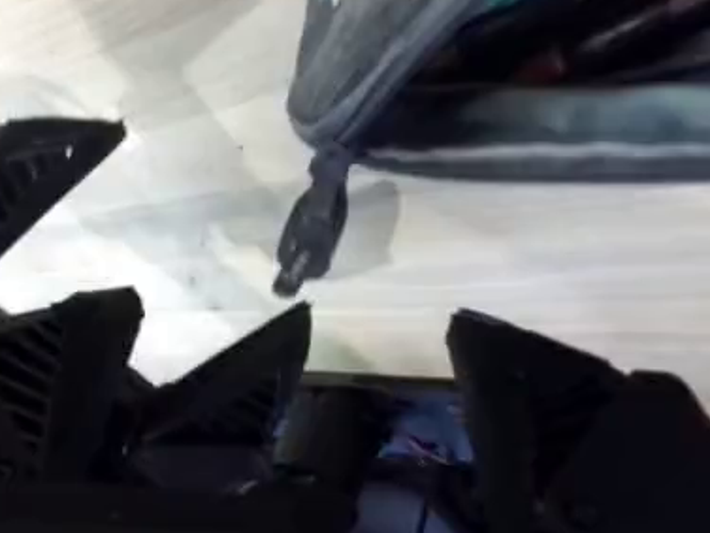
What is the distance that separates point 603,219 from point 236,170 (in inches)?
6.95

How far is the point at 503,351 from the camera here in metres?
0.162

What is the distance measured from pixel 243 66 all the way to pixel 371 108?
0.147 m

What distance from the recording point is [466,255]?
0.345 metres

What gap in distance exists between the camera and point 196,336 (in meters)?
0.508

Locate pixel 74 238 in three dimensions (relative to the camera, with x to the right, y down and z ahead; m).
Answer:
(-0.196, -0.020, 0.464)

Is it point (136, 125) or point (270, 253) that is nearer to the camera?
point (136, 125)

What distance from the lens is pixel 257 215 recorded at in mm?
377

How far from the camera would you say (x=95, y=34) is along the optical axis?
0.317 meters

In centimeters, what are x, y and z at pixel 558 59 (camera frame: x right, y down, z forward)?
(5.7, -5.9, 20.5)

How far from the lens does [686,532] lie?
11.0 cm

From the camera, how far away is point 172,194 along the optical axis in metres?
0.389

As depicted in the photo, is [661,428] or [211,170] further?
[211,170]

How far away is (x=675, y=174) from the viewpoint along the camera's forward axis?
0.163 m

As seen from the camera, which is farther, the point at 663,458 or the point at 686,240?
the point at 686,240

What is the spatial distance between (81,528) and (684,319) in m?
0.297

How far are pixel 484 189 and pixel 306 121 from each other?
0.419ft

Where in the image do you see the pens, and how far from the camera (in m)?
(613, 0), 0.192 m
